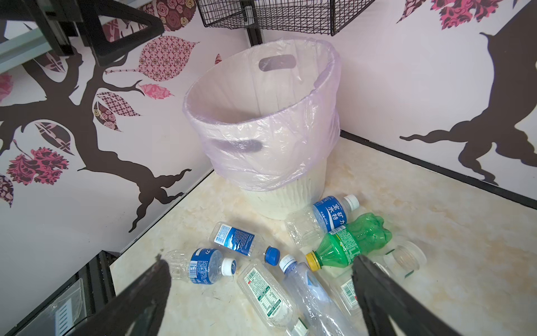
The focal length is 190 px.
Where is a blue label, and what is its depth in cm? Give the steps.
Location: (329, 207)
Endpoints: (321, 218), (342, 206)
Size in the image = sqrt((342 - 321)^2 + (218 - 206)^2) = 24 px
Real size ≈ 4.7 cm
Depth = focal length * real size / size in the image = 190 * 4.7 / 24 = 37.2 cm
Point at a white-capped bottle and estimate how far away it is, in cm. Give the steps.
Location: (316, 219)
Endpoints: (290, 236), (359, 204)
Size in the image = sqrt((359 - 290)^2 + (236 - 204)^2) = 76 px
Real size ≈ 16.4 cm
Depth = focal length * real size / size in the image = 190 * 16.4 / 76 = 41.0 cm
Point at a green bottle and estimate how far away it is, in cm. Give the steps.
Location: (353, 239)
Endpoints: (308, 264), (382, 225)
Size in the image = sqrt((382 - 308)^2 + (264 - 225)^2) = 84 px
Real size ≈ 15.5 cm
Depth = focal length * real size / size in the image = 190 * 15.5 / 84 = 35.1 cm
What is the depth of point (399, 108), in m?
0.461
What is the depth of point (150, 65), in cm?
46.9
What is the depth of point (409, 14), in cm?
35.1
